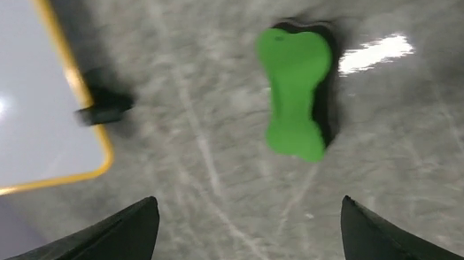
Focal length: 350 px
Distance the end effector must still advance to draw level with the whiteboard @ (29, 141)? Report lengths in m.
0.103 m

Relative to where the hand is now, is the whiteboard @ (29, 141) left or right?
left

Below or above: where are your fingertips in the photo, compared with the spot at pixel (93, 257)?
above

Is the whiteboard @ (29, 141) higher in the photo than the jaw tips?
yes

